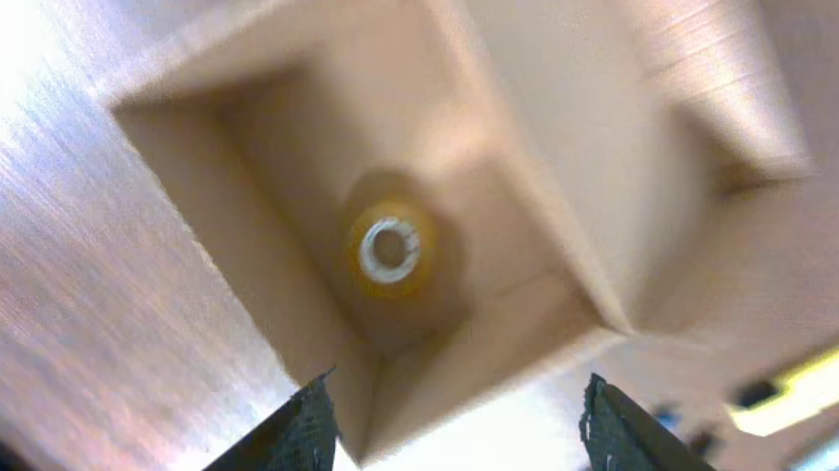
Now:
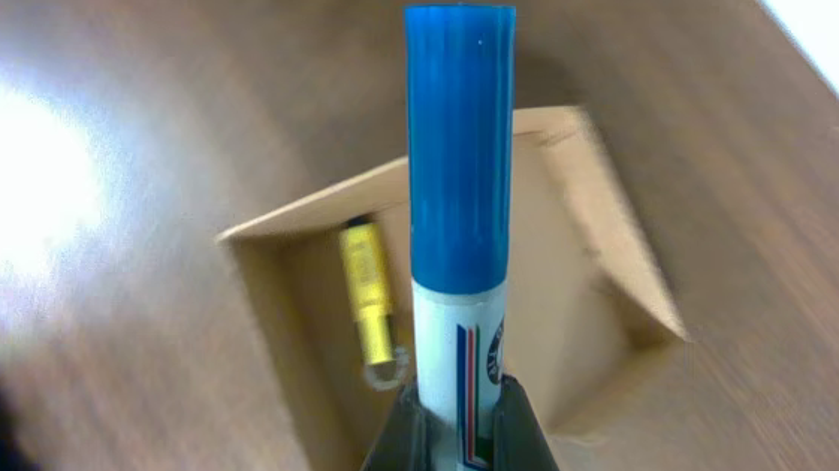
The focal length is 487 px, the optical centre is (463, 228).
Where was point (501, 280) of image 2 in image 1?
moved
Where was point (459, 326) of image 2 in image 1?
moved
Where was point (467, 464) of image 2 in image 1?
moved
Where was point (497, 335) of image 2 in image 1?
moved
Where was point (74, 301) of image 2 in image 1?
out of view
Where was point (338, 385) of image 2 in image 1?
[324, 281]
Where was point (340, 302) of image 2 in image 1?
[308, 174]
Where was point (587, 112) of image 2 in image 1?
out of view
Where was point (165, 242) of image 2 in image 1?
[31, 108]
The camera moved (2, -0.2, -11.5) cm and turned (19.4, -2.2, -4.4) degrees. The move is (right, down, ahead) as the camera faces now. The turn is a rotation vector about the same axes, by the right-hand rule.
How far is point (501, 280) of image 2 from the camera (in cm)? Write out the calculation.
Match in image 1: it moved, so can't triangulate
Depth by eye ~ 7.5 cm
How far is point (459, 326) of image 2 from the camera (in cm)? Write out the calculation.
Match in image 1: it moved, so can't triangulate
Depth by eye ~ 7.3 cm
